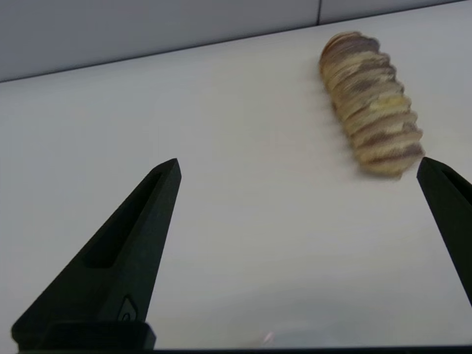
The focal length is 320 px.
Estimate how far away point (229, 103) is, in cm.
33.9
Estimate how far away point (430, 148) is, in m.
0.319
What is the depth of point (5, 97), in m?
0.348
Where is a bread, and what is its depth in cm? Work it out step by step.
Position in the image: (370, 105)
Opposite edges: (340, 33), (402, 175)
Apparent size = √((402 − 340)² + (175 − 33)²) = 155 px
Actual size ≈ 15.1 cm
Distance = focal length × actual size / apparent size = 320 × 15.1 / 155 = 31.2 cm
